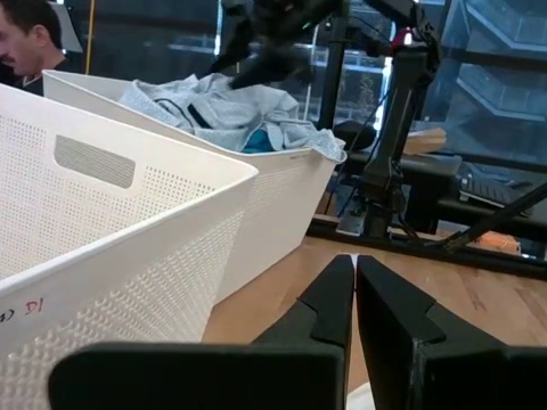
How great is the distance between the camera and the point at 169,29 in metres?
2.780

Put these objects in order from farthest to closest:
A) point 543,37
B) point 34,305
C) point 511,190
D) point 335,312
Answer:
point 543,37 → point 511,190 → point 34,305 → point 335,312

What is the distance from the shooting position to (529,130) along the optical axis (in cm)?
238.2

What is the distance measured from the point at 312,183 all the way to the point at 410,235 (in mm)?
310

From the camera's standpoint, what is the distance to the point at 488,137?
8.098ft

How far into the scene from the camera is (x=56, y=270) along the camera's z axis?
0.347ft

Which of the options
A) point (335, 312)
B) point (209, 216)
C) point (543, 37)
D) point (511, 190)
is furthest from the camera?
point (543, 37)

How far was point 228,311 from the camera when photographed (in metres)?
0.464

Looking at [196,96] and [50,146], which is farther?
[196,96]

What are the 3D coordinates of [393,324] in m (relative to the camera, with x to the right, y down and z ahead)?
(0.022, 0.022, 0.065)

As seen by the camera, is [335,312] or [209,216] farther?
[209,216]

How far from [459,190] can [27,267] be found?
942 millimetres

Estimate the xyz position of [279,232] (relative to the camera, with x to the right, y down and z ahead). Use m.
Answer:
(0.011, 0.043, 0.573)

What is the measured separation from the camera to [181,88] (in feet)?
1.766

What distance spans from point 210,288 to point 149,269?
117 millimetres

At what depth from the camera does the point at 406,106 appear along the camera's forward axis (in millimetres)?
671

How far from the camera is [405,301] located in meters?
0.071

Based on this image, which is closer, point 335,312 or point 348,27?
point 335,312

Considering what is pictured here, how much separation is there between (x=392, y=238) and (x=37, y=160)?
62.6cm

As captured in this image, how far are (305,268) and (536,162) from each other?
8.450 ft

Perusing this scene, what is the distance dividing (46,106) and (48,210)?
91 millimetres

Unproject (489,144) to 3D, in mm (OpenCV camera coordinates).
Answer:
(1534, -434, 2475)

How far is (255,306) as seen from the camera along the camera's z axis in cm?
48.2
